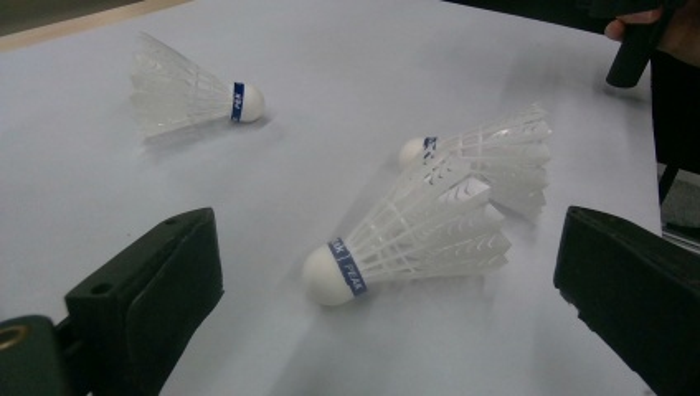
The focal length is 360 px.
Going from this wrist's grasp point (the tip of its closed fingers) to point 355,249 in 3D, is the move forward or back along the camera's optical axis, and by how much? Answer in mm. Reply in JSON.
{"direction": "forward", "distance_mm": 35}

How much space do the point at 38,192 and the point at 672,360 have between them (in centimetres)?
26.8

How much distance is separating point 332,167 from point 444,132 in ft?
0.307

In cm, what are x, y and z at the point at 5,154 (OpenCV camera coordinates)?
(-20.9, -2.7, 21.6)

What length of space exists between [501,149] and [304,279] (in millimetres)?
116

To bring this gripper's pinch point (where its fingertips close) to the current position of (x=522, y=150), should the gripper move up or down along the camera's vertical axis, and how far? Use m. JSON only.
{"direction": "up", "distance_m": 0.031}

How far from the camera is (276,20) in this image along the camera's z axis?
0.401 metres

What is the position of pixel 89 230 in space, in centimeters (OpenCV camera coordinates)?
(-13.2, 1.6, 18.0)

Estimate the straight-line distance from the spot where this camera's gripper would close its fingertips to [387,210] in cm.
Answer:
3.7

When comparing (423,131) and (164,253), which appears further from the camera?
(423,131)

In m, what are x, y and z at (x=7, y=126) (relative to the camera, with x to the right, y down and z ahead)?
(-0.226, -0.048, 0.235)

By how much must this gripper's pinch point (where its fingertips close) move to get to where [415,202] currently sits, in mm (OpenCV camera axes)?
(16, -6, 31)

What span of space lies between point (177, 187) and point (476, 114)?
223 mm

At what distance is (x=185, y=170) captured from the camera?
21.7cm

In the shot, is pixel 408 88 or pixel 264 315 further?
pixel 408 88

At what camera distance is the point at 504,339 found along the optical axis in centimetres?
15.4

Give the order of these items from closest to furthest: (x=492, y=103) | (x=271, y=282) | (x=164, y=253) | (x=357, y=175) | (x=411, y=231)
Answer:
1. (x=164, y=253)
2. (x=411, y=231)
3. (x=271, y=282)
4. (x=357, y=175)
5. (x=492, y=103)

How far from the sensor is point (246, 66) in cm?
31.7

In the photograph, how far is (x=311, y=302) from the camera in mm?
160

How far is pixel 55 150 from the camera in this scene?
0.221 meters

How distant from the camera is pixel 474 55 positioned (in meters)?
0.367

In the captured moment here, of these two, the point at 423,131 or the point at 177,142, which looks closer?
the point at 177,142

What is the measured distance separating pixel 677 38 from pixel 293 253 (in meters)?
0.340

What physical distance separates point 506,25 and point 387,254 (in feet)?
1.343

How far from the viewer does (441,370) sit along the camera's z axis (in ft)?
0.469

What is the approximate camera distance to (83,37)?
0.336 metres

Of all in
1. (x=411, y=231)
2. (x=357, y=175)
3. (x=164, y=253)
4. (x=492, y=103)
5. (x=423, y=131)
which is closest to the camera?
(x=164, y=253)
